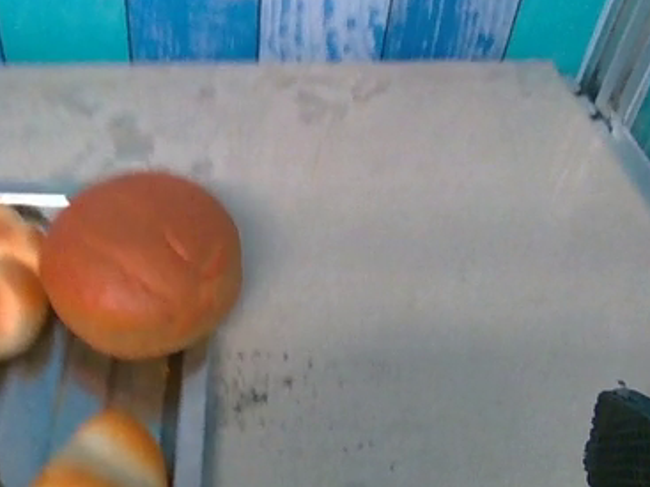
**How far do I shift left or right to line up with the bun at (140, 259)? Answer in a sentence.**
Compared with the fingertips, the bun at (140, 259) sits off to the side by 4.6 cm to the left.

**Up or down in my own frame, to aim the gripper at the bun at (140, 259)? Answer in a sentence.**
For pointing at the bun at (140, 259), the required vertical shift in the gripper's frame is down.

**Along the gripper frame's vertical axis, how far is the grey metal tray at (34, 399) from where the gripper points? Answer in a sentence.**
The TCP, moving up or down in the tool frame to center on the grey metal tray at (34, 399), needs to go 14.8 cm down.

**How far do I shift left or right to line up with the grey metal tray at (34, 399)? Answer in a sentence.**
Compared with the fingertips, the grey metal tray at (34, 399) sits off to the side by 9.4 cm to the left.

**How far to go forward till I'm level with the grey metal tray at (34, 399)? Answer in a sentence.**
The approach-axis offset between the TCP and the grey metal tray at (34, 399) is 15.6 cm.

